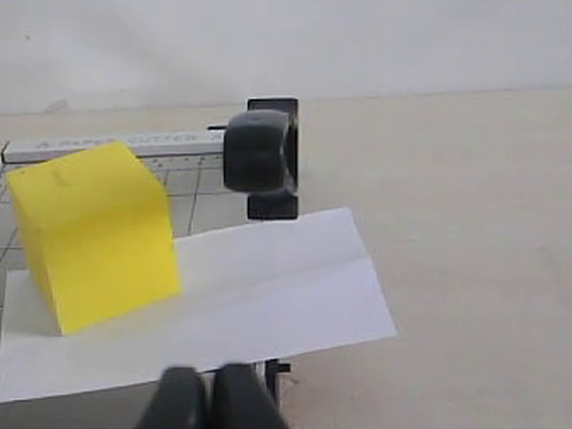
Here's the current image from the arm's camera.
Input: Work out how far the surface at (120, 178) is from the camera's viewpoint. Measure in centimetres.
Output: 38.6 cm
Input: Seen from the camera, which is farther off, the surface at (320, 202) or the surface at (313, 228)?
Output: the surface at (320, 202)
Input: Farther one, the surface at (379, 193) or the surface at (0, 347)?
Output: the surface at (379, 193)
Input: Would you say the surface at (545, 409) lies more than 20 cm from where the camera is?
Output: yep
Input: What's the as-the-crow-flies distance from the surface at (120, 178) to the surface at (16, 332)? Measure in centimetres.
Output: 8.8 cm
